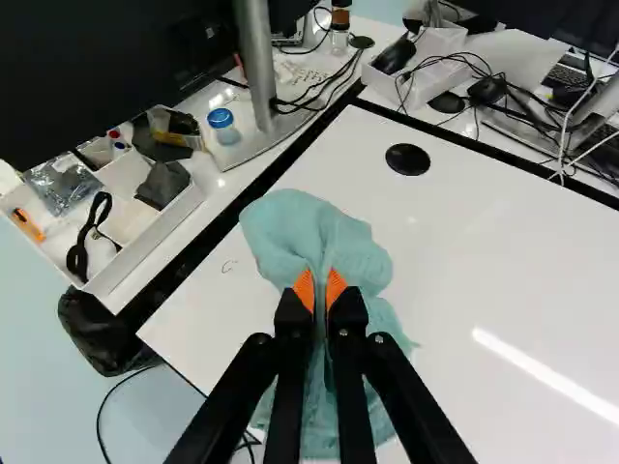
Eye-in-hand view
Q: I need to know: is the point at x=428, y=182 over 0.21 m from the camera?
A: yes
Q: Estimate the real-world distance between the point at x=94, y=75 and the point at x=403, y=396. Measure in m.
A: 0.520 m
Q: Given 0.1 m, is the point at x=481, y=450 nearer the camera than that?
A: no
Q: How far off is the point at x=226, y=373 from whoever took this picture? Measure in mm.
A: 106 mm
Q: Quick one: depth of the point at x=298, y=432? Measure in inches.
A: 3.3 in
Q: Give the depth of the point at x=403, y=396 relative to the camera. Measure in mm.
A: 95 mm
